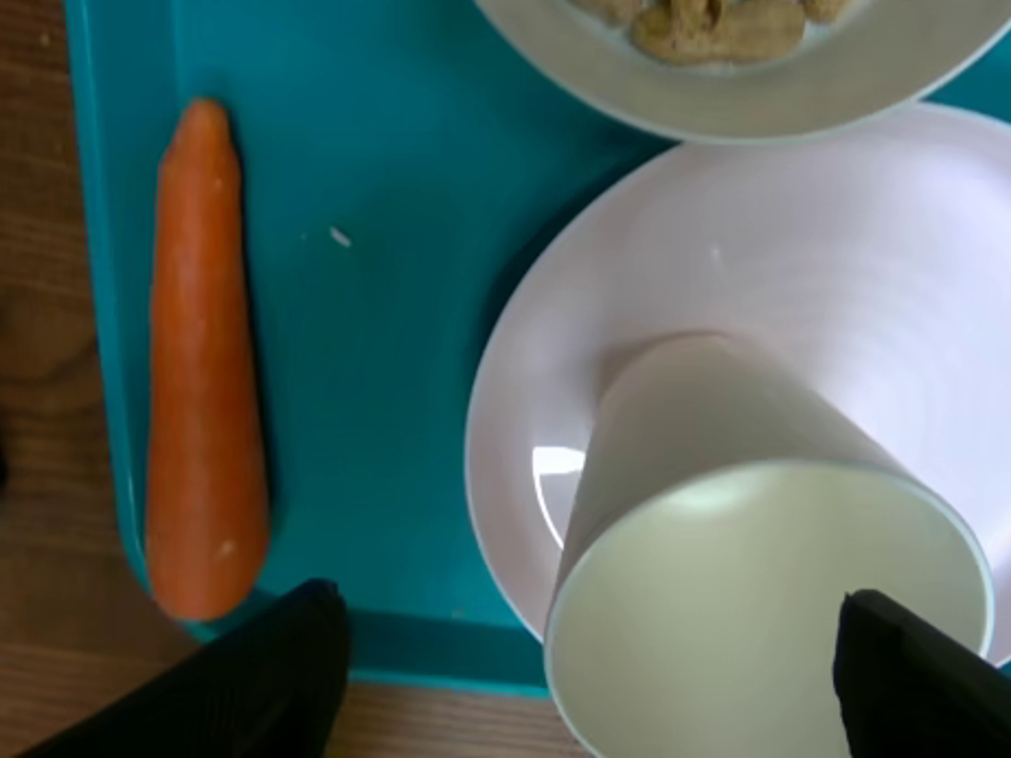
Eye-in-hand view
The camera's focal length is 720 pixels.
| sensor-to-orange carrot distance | 17.8 cm |
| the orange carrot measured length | 14.1 cm |
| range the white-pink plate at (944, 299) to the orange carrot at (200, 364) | 19.1 cm |
